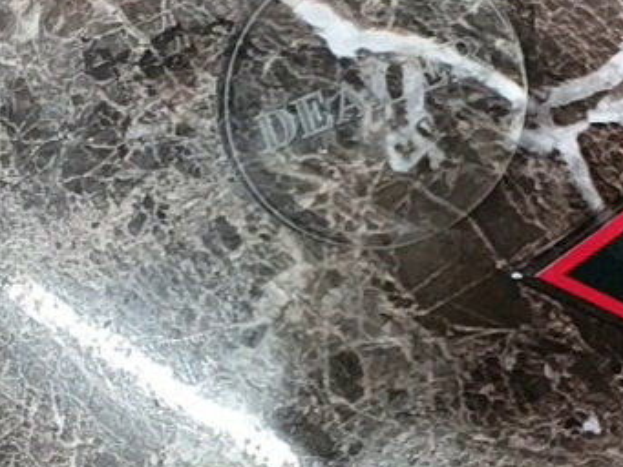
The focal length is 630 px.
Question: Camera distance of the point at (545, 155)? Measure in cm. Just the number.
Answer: 11.4

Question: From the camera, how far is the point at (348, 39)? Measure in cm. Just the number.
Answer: 12.1

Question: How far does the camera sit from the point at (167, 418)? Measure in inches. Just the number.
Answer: 5.5

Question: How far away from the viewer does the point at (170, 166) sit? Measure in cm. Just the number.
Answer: 13.6

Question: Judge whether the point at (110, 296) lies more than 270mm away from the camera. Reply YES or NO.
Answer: NO

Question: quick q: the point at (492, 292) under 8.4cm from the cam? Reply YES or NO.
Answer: NO

